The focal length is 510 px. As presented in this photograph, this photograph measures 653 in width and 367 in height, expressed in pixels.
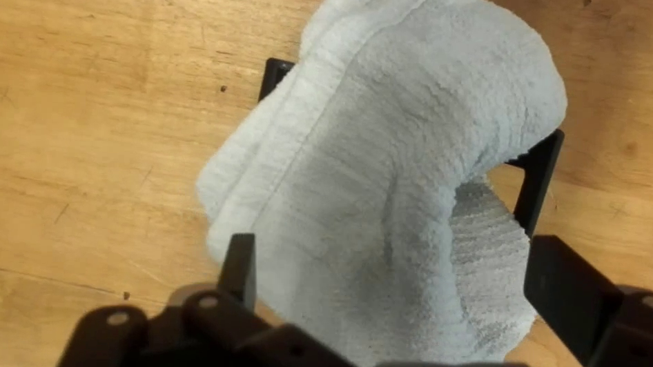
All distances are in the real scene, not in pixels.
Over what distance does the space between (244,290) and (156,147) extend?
0.255 m

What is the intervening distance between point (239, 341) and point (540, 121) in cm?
15.8

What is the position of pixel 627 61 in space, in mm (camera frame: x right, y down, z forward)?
(204, -83, 357)

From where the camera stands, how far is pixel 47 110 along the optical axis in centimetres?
34.5

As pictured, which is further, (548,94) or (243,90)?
(243,90)

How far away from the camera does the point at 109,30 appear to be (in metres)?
0.338

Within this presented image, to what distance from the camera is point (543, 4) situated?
34.8cm

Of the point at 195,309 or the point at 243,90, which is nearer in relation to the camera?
the point at 195,309

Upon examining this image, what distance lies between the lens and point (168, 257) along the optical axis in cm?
36.8

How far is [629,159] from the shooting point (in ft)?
1.214

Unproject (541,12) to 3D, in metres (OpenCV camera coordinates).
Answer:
(0.144, -0.115, 0.349)

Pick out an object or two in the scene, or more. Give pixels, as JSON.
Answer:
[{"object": "white cloth", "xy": [350, 159]}]

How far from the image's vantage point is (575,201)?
0.374m

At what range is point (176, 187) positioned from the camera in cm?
35.9

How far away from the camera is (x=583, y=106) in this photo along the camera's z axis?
1.187 ft

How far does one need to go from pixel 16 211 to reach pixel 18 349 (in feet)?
0.358

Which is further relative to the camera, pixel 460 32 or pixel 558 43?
pixel 558 43
